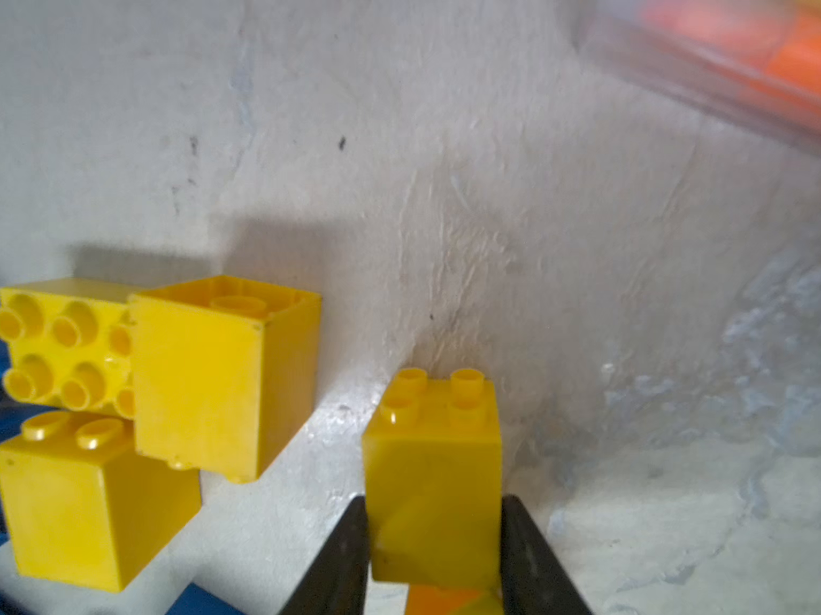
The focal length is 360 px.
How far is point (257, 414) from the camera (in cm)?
8.8
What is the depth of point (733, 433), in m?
0.105
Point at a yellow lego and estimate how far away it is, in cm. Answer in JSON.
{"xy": [432, 446], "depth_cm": 8.0}
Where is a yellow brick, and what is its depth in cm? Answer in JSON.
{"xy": [97, 504], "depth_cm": 9.5}
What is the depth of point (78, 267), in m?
0.115
